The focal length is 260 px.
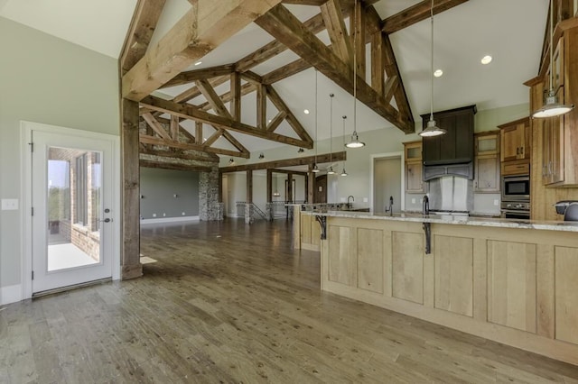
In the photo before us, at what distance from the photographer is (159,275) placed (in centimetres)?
402

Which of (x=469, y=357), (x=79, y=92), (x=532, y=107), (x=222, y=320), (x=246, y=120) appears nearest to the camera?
(x=469, y=357)

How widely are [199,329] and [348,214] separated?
199 cm

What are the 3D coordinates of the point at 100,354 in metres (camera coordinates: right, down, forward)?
(-1.49, 1.29, 2.05)

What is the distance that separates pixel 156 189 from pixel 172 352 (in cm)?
1142

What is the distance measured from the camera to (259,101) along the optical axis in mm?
7723

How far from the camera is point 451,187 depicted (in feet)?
20.0

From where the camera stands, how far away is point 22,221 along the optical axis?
10.1 ft

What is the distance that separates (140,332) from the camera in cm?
238

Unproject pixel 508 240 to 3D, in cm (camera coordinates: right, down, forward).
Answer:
(190, 42, 224)

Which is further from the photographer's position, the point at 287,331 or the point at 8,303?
the point at 8,303

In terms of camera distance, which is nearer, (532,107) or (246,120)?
(532,107)

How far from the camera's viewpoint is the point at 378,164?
9.07 metres

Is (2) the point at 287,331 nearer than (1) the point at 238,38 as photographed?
Yes

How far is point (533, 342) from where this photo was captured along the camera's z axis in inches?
83.3

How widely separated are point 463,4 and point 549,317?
15.4 ft

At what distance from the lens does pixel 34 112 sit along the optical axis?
315 centimetres

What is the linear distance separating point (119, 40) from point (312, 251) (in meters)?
5.02

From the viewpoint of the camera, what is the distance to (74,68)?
11.3ft

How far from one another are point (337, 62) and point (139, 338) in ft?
12.3

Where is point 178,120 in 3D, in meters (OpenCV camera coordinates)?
(-4.03, -2.62, 9.43)

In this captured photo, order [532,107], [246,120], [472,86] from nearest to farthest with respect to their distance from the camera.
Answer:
[532,107]
[472,86]
[246,120]

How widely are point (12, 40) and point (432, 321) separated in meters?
5.55
